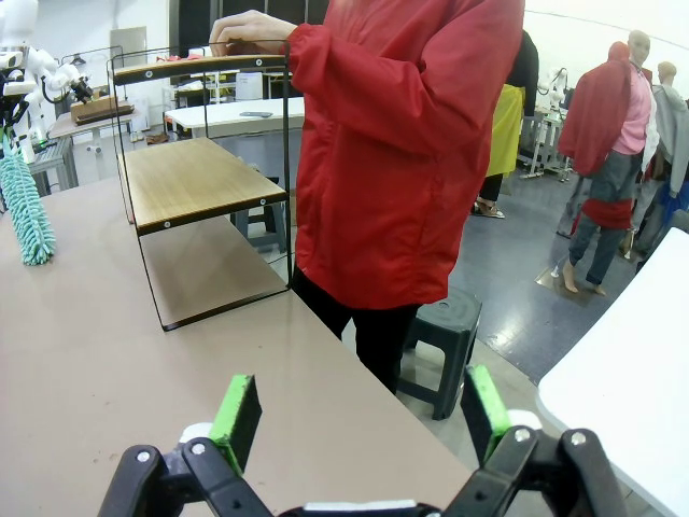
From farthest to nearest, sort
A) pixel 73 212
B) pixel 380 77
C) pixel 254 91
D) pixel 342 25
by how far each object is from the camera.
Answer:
pixel 254 91, pixel 73 212, pixel 342 25, pixel 380 77

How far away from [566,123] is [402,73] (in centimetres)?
200.7

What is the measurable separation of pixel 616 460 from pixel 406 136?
0.493m

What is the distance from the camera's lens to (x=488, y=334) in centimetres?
183.4

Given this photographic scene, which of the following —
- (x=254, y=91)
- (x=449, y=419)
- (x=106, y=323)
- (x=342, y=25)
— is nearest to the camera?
(x=106, y=323)

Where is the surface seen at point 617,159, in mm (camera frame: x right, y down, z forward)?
(1518, -615, 1725)

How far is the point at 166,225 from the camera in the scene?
17.10 inches

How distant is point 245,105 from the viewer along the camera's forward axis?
2223 millimetres

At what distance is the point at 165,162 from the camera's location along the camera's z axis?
2.071ft

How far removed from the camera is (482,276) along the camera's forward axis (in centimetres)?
229.6

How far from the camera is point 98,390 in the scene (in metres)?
0.396

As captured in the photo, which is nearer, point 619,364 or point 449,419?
point 619,364

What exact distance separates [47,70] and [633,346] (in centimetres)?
299.0

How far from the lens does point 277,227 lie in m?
2.456

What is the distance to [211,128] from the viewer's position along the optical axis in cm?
169.9

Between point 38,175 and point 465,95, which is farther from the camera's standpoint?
point 38,175

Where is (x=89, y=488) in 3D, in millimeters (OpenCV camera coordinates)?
(-258, 221, 287)

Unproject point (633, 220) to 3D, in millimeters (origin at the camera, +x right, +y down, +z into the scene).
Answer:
(2242, -389, 2411)

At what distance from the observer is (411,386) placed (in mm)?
1420

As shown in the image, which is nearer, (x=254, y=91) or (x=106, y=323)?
(x=106, y=323)

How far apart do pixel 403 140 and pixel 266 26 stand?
250 mm

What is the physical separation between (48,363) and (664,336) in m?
1.001

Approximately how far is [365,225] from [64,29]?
21.229ft
